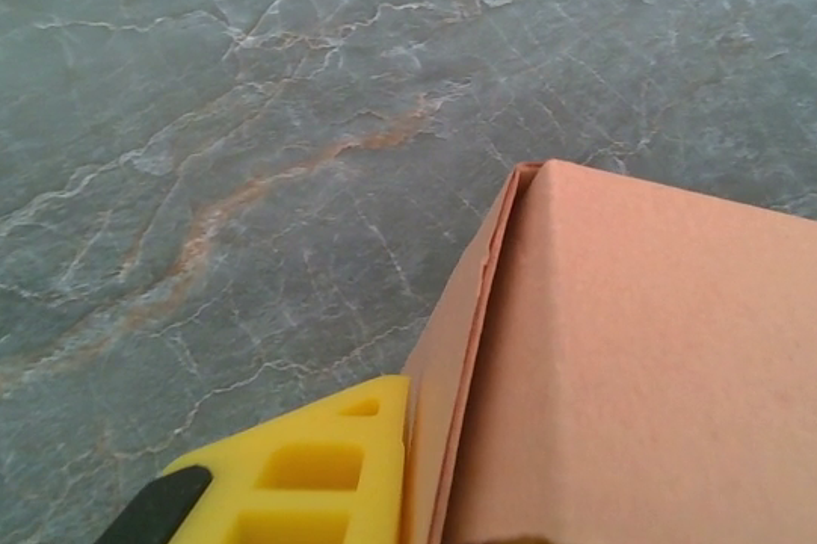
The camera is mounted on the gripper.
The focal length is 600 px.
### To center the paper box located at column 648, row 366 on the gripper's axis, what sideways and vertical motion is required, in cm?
1.9 centimetres to the right, 3.5 centimetres up

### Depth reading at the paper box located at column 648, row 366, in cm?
roughly 5.2 centimetres

